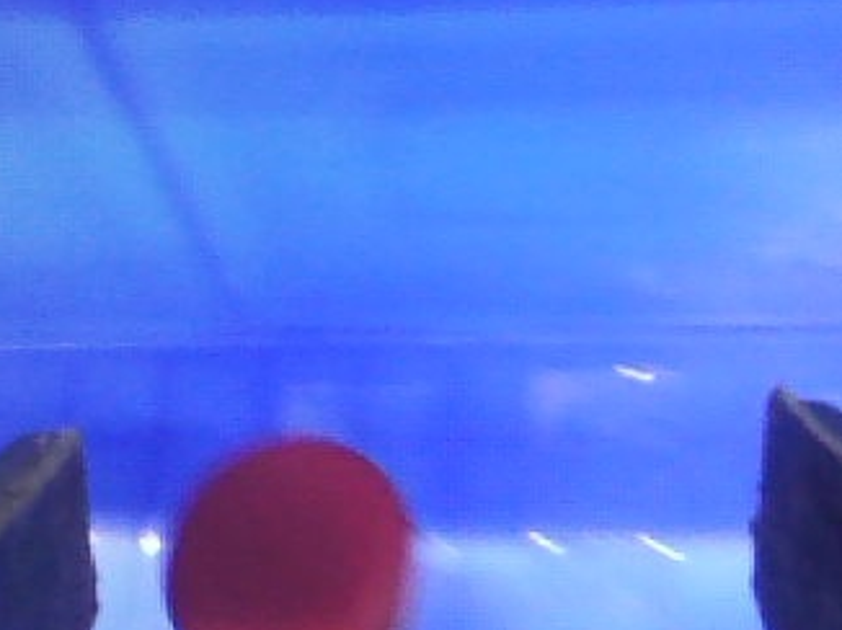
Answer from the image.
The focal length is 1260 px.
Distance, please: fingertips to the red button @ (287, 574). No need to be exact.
3 inches
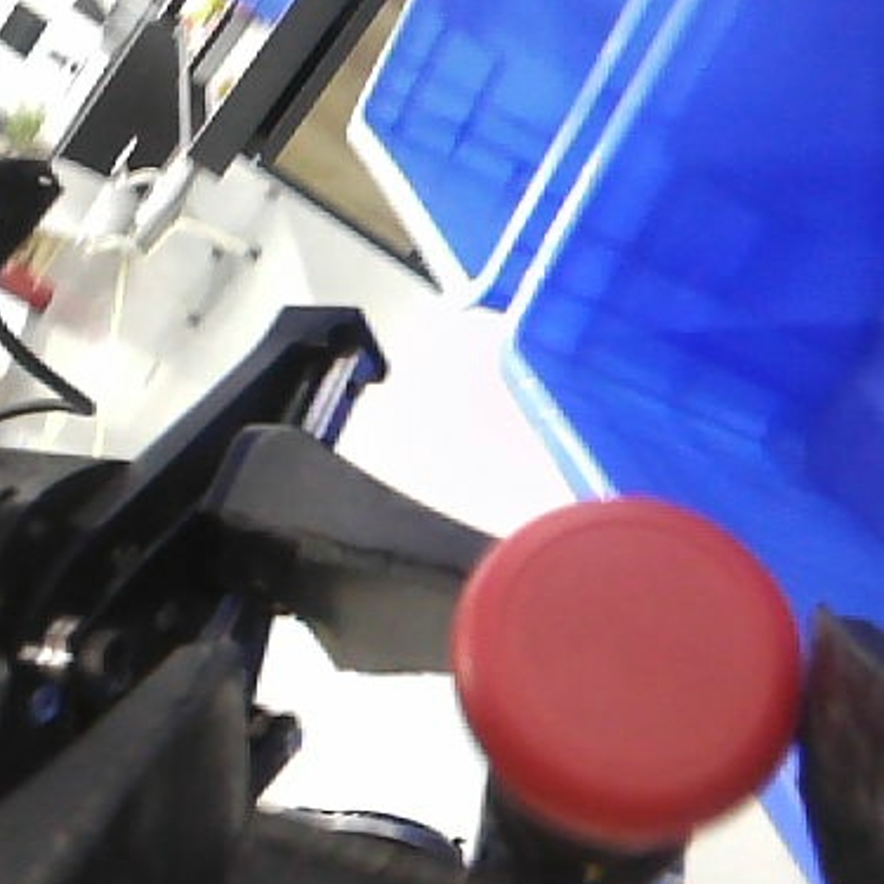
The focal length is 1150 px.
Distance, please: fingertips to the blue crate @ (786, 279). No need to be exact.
17 inches
